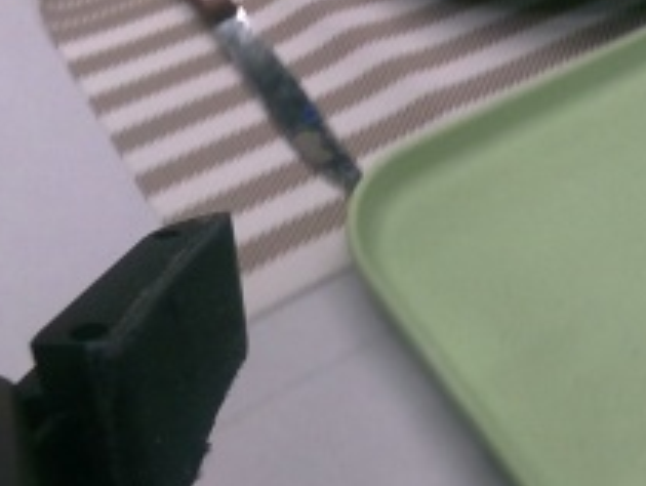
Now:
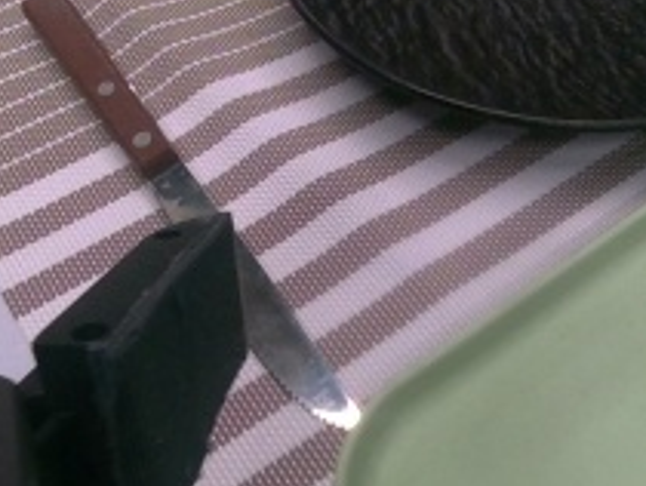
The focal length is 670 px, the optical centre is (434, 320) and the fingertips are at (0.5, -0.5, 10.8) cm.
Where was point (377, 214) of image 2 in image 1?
[398, 54]
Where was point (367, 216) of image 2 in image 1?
[389, 56]
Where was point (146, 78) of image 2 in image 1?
out of view
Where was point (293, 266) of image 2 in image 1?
[327, 88]
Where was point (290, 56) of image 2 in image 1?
out of view
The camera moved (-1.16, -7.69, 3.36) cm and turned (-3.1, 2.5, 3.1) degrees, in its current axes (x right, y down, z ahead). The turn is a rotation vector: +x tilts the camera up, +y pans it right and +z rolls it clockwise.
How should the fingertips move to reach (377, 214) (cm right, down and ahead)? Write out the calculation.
Match in image 1: (398, 54)
Lens distortion: small
With the camera's turn undone = (398, 54) rotated by (3.1, -2.5, -3.1) degrees = (352, 13)
Disparity in y = 13 - 214 = -201 px
Pixels from centre = 13 - 320 = -307 px
Depth = (focal length * move down - pixels from centre * move ahead) / disparity = (670 * (-7.69) - (-307) * 3.36) / (-201) = (-5152.3 - (-1031.52)) / (-201) = -4120.78 / (-201) = 20.5 cm
Right of the camera = (x - centre x) * depth / focal length = (377 - 434) * 20.5 / 670 = -1.7 cm
Down from the camera = (y - centre y) * depth / focal length = (214 - 320) * 20.5 / 670 = -3.2 cm
From the fingertips = (right, down, depth) - fingertips = (-1.7, -3.2, 20.5) - (0.5, -0.5, 10.8) = (-2.2, -2.7, 9.7) cm
Between the fingers? no
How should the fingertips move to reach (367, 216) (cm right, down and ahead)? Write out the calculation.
Match in image 1: (389, 56)
Lens distortion: small
With the camera's turn undone = (389, 56) rotated by (3.1, -2.5, -3.1) degrees = (343, 16)
Disparity in y = 16 - 216 = -200 px
Pixels from centre = 16 - 320 = -304 px
Depth = (focal length * move down - pixels from centre * move ahead) / disparity = (670 * (-7.69) - (-304) * 3.36) / (-200) = (-5152.3 - (-1021.44)) / (-200) = -4130.86 / (-200) = 20.7 cm
Right of the camera = (x - centre x) * depth / focal length = (367 - 434) * 20.7 / 670 = -2.1 cm
Down from the camera = (y - centre y) * depth / focal length = (216 - 320) * 20.7 / 670 = -3.2 cm
From the fingertips = (right, down, depth) - fingertips = (-2.1, -3.2, 20.7) - (0.5, -0.5, 10.8) = (-2.6, -2.7, 9.9) cm
Between the fingers? no
